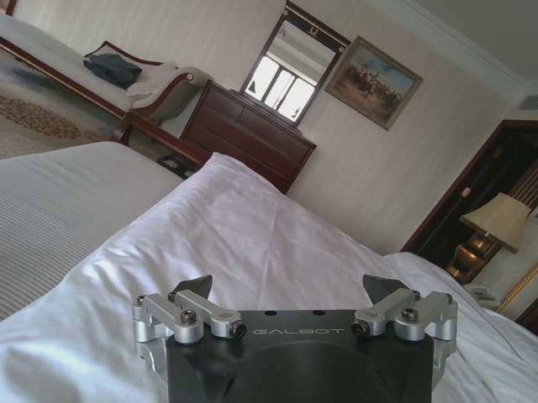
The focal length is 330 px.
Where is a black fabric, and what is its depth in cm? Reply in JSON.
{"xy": [107, 66], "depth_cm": 286.1}
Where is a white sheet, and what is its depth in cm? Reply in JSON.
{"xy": [227, 226], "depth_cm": 96.5}
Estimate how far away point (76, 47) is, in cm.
335.9
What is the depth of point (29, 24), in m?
3.199
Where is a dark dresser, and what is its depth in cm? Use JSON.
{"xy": [227, 123], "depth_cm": 307.6}
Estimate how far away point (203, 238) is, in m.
0.819
